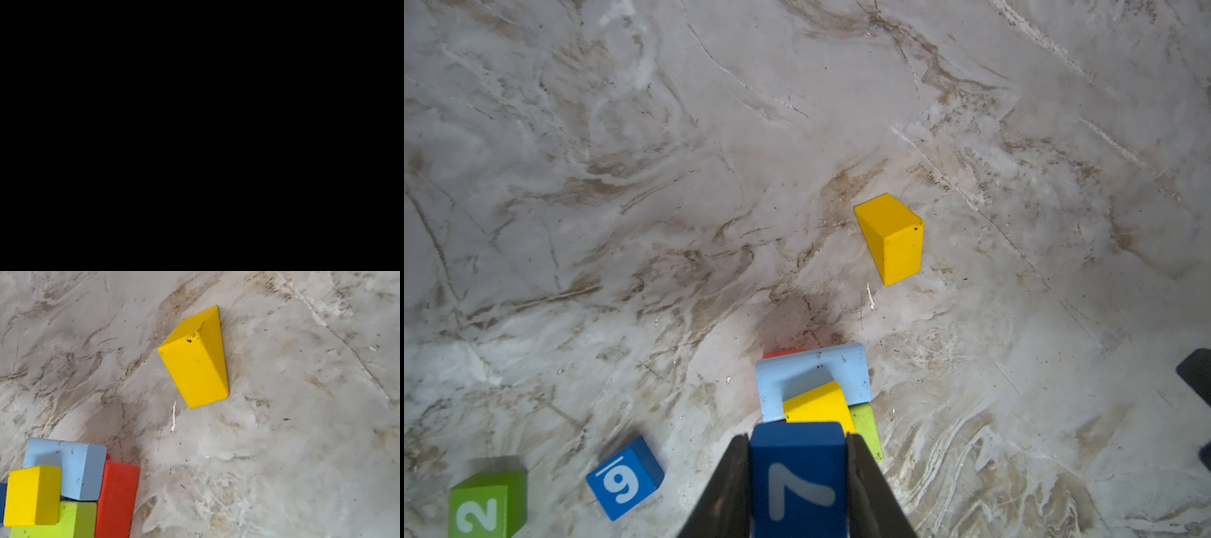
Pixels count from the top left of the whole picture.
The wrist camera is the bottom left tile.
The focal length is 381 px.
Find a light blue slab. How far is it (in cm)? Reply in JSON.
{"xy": [81, 468], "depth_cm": 21.2}
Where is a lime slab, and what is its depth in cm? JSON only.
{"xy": [55, 537], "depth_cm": 21.0}
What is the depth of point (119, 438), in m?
0.26
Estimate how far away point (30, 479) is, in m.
0.21
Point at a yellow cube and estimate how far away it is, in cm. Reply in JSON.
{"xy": [34, 497], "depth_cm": 20.7}
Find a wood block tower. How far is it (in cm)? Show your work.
Pixel: (73, 508)
Opposite edges: (7, 496), (132, 518)
Span in pixels = √((132 − 7)² + (518 − 496)²) = 127 px
Physical span ≈ 7.3 cm
Depth = focal length × physical span / span in pixels = 381 × 7.3 / 127 = 21.9 cm
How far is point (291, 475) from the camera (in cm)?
19.0
